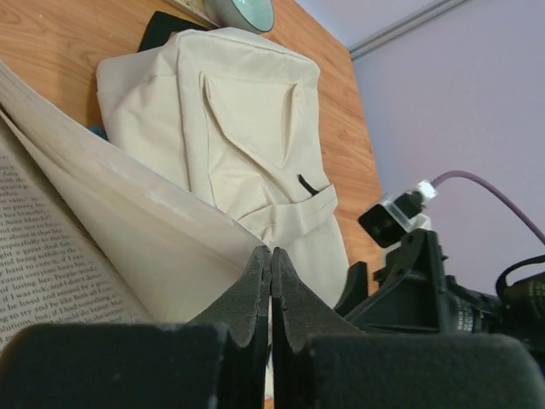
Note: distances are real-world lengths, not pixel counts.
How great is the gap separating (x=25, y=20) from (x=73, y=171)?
19.2 centimetres

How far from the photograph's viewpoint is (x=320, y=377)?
32mm

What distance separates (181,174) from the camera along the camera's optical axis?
31.4 cm

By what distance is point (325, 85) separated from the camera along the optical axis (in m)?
0.77

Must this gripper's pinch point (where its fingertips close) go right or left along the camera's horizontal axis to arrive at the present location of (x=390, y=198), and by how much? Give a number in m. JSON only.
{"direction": "right", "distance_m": 0.111}

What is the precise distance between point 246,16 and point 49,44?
27.2 centimetres

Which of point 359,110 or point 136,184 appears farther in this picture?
point 359,110

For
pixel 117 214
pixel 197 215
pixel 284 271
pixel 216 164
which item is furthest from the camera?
pixel 216 164

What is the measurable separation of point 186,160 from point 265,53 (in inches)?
6.42

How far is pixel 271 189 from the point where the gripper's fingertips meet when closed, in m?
0.26

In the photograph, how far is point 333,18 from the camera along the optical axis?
86.3cm

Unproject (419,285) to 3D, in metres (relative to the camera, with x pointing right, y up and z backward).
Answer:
(0.108, -0.060, -0.270)

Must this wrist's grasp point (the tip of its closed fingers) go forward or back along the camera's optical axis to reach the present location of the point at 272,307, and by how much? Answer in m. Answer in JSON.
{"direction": "back", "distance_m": 0.060}

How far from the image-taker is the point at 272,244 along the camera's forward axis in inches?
14.16

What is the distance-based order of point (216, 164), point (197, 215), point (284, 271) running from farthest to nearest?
point (216, 164) > point (197, 215) > point (284, 271)

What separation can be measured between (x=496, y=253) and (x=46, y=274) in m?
0.83

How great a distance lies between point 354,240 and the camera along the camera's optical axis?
693 millimetres

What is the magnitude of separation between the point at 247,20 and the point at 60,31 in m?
0.23

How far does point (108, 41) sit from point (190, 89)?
0.13m

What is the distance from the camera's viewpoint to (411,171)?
0.89m

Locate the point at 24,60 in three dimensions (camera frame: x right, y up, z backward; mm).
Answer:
(-195, 113, -288)

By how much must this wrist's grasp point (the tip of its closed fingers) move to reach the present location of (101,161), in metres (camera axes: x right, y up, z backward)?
(-0.083, 0.040, -0.031)

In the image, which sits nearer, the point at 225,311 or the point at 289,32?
the point at 225,311

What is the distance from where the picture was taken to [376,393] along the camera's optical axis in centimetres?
3.0

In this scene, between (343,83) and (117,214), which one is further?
(343,83)

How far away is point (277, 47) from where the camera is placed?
0.43 m

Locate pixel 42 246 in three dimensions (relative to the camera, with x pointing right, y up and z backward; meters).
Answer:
(-0.156, -0.029, -0.247)
